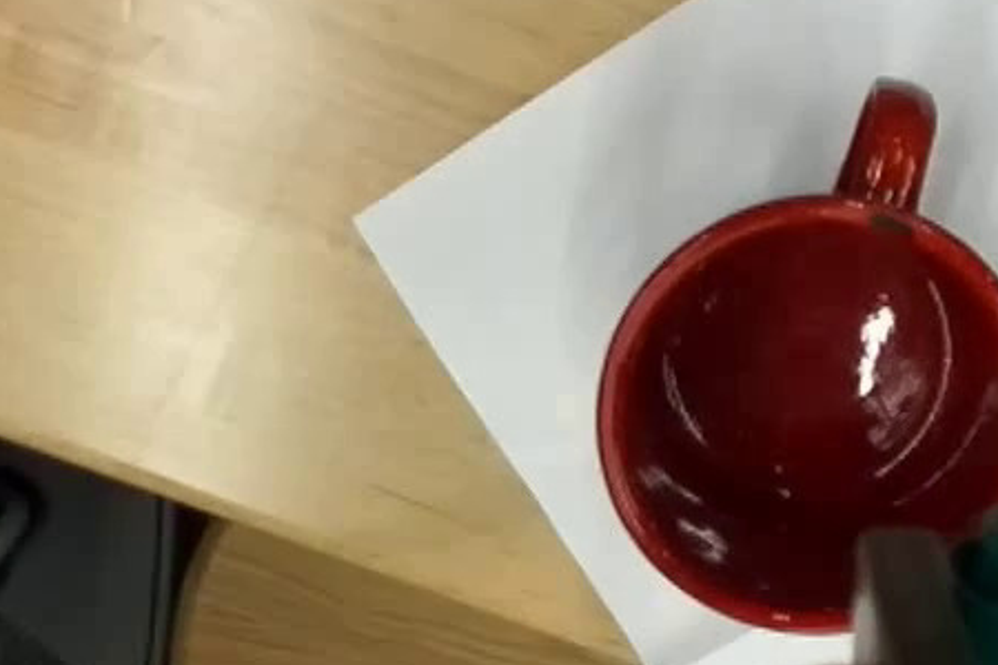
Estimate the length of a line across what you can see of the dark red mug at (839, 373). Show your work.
Physical size ≈ 9.1 cm
Endpoints: (626, 529), (988, 266)
Size in the image = sqrt((988 - 626)^2 + (529 - 266)^2) = 447 px
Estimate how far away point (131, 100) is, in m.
0.394
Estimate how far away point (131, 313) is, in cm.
40.7
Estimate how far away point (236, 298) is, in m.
0.406
